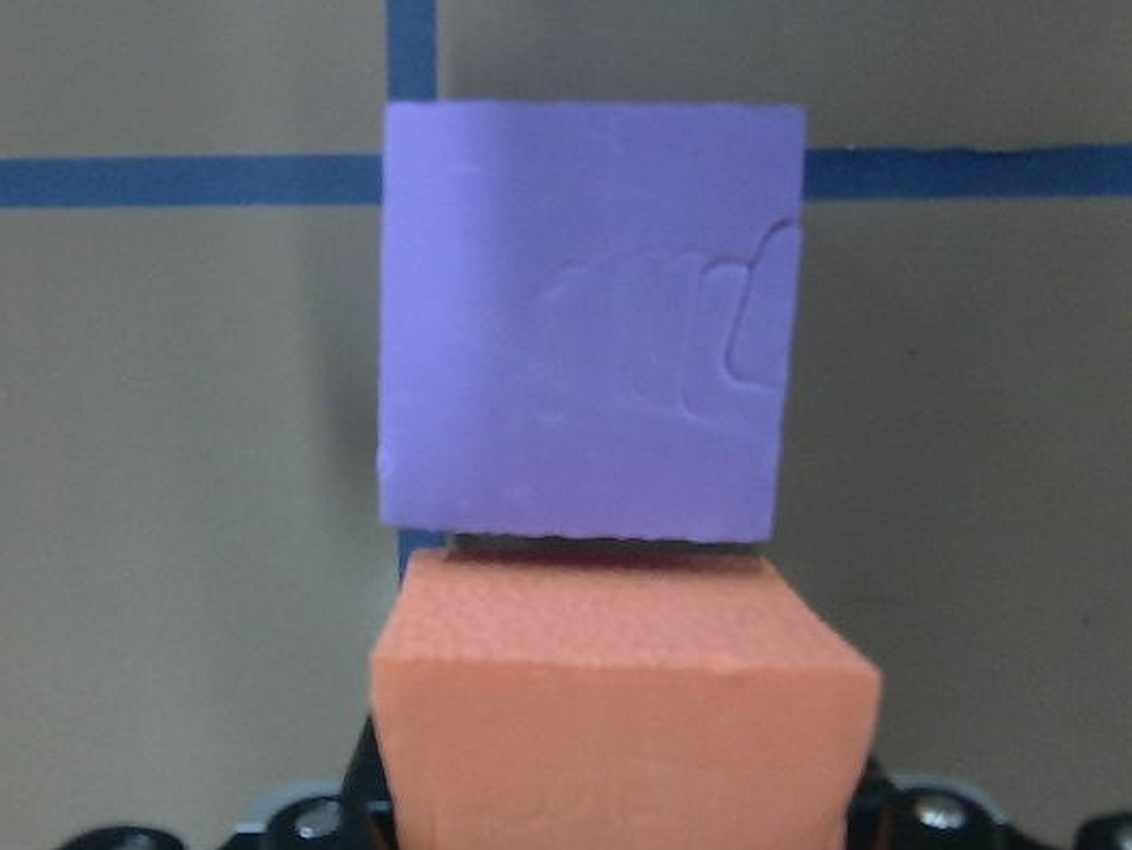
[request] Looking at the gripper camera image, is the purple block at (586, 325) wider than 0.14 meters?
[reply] No
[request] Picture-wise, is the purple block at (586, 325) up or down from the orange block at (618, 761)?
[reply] Up
